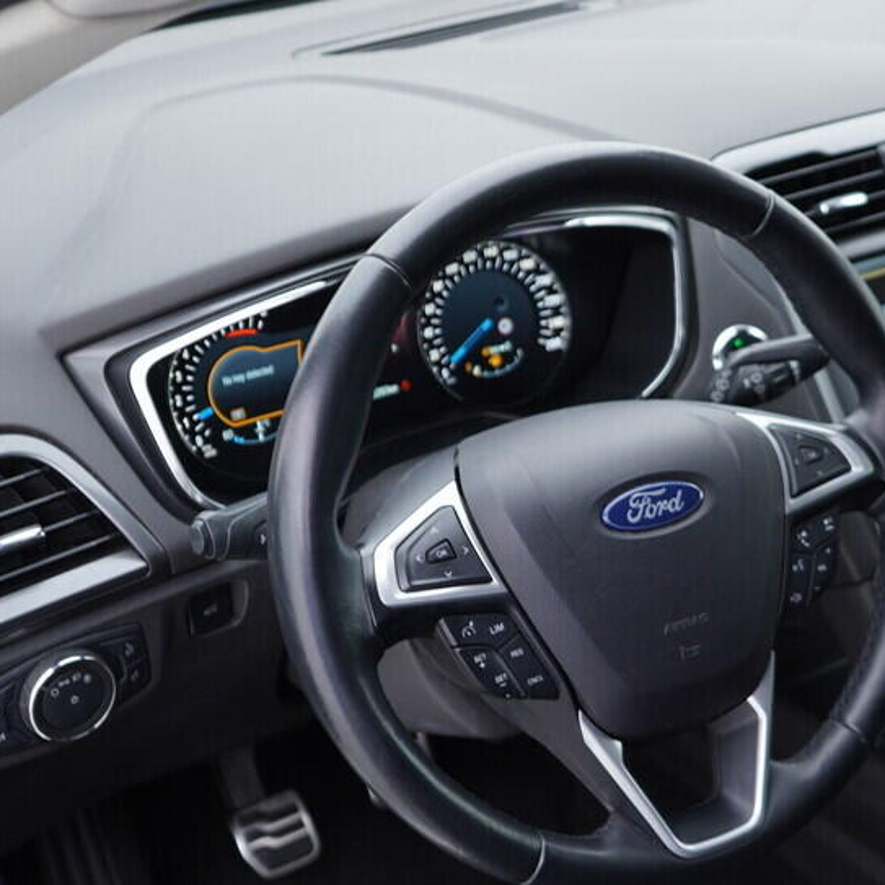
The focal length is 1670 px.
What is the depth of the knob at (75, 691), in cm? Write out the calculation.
Opposite edges: (21, 697), (117, 696)
Real span ≈ 5.1 cm
Apparent span = √((117 - 21)² + (697 - 696)²) = 96 px
Distance from the camera = focal length × real span / apparent span = 1670 × 5.1 / 96 = 88.7 cm
